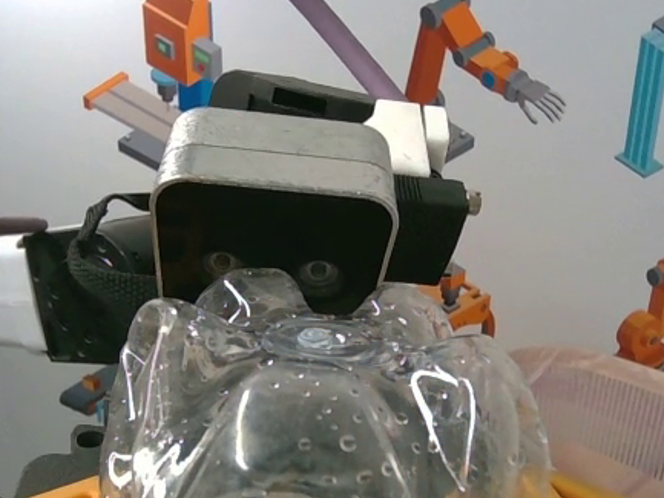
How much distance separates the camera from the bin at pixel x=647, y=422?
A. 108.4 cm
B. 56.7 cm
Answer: B.
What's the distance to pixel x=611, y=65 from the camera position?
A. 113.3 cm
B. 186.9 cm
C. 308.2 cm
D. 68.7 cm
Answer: D.
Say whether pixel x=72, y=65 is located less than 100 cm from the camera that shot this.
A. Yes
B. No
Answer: A.
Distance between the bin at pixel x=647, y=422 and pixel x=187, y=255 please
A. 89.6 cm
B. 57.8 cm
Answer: B.
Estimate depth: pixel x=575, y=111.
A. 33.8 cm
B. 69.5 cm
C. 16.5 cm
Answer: B.
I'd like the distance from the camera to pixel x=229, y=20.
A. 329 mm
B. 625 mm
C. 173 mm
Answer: B.
